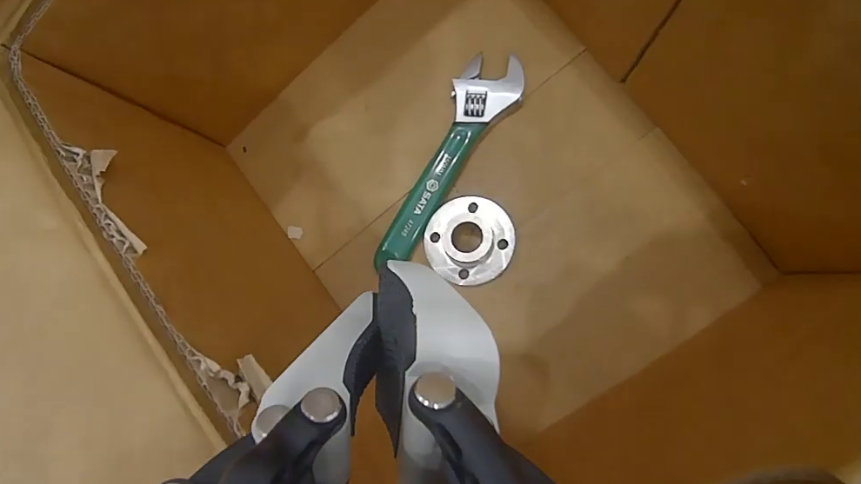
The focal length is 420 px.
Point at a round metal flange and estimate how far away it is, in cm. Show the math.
Pixel: (470, 235)
Endpoints: (423, 241), (515, 241)
Apparent size = 515 - 423 = 92 px
True size ≈ 5.7 cm
Depth = focal length · true size / apparent size = 420 · 5.7 / 92 = 26.0 cm
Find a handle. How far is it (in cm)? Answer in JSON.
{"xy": [443, 169], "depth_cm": 25.6}
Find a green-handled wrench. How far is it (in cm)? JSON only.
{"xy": [478, 99], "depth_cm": 24.9}
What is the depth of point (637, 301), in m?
0.237
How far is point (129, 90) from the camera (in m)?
0.218
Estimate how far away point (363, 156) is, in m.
0.280
